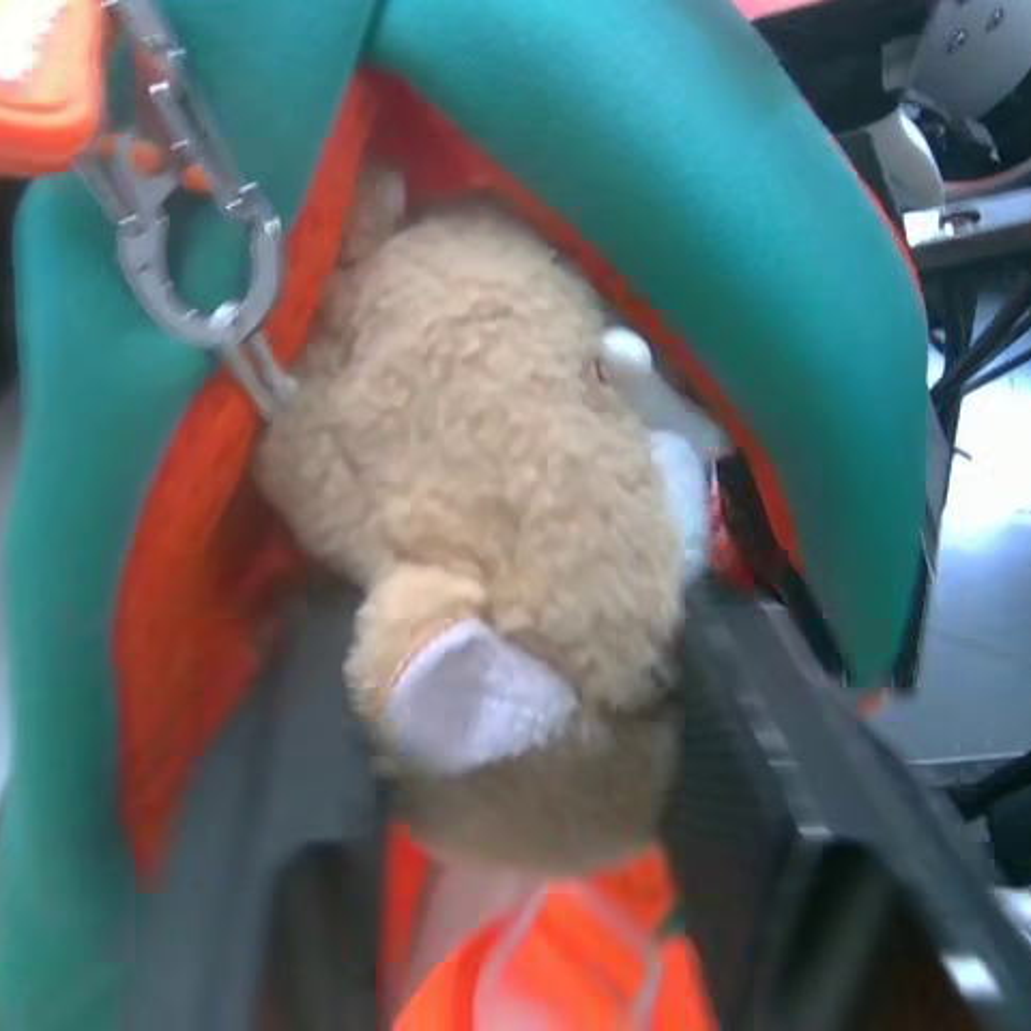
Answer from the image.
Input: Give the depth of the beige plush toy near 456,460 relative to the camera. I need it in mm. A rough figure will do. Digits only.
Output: 75
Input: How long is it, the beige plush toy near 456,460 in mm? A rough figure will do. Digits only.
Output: 68
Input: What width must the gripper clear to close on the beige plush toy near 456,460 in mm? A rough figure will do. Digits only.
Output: 30
